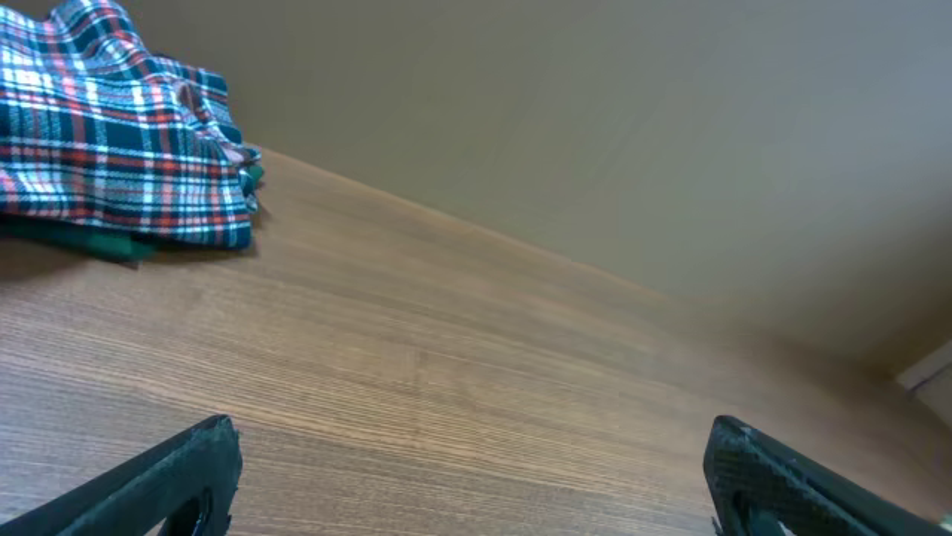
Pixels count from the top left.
1. Could you tell me how far to the left or right the plaid cloth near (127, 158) is from the fingers?
[A] 9.1 inches to the left
[B] 9.1 inches to the right
A
2. How far off is the plaid cloth from whoever took this picture?
[A] 3.3 inches
[B] 12.4 inches
[C] 6.4 inches
B
